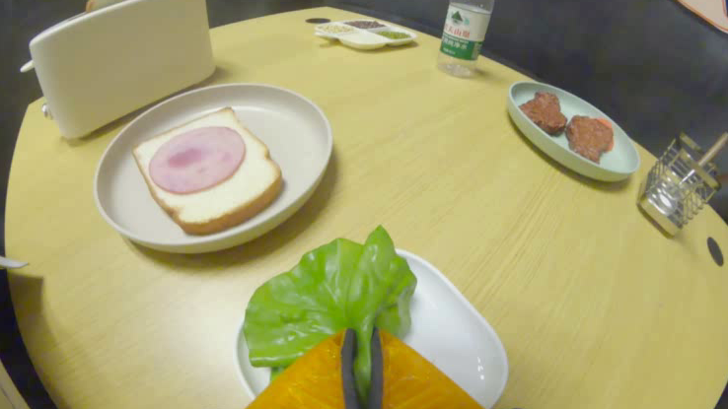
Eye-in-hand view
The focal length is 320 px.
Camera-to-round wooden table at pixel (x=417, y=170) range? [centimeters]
28.9 centimetres.

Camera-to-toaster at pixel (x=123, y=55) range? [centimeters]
24.0 centimetres.

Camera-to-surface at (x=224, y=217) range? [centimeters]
20.3 centimetres.

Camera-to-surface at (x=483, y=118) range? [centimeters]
36.9 centimetres.

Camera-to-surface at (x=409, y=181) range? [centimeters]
27.7 centimetres.

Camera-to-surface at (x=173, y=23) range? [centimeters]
26.0 centimetres.

